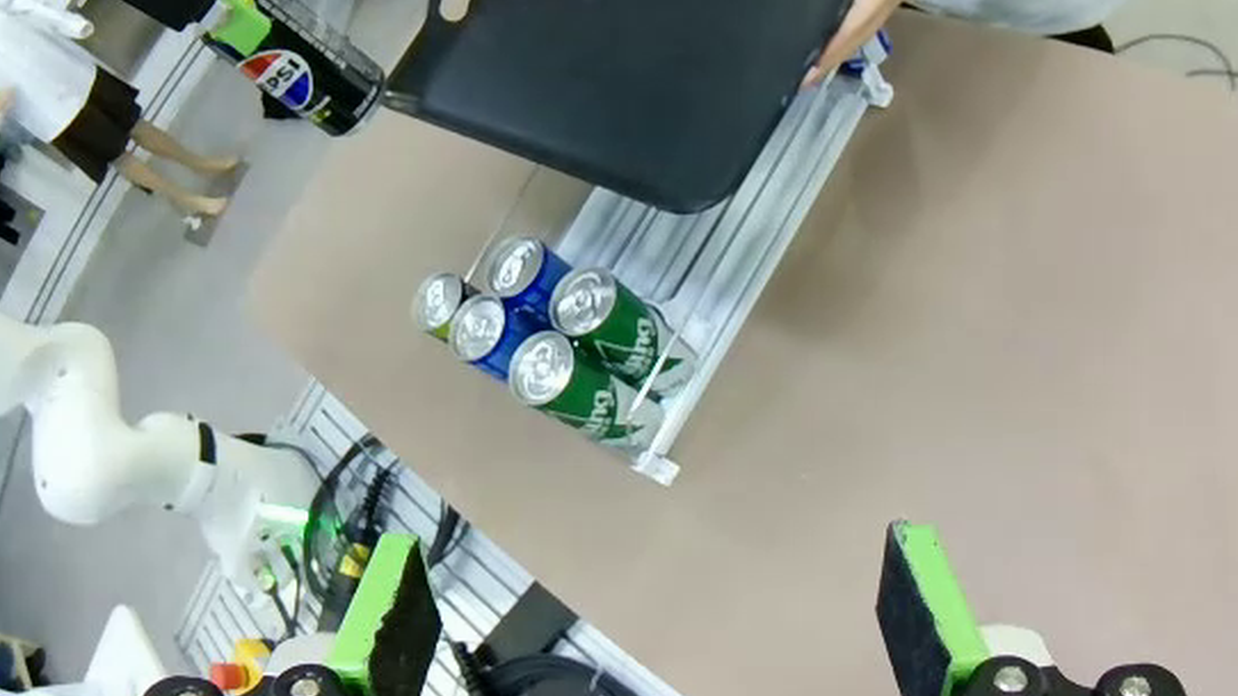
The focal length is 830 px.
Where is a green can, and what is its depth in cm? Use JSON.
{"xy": [553, 377], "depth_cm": 54.0}
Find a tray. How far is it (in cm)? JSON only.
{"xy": [661, 3], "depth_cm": 59.3}
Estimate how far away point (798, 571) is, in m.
0.552
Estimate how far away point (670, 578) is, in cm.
59.4
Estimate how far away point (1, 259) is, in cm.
326.5
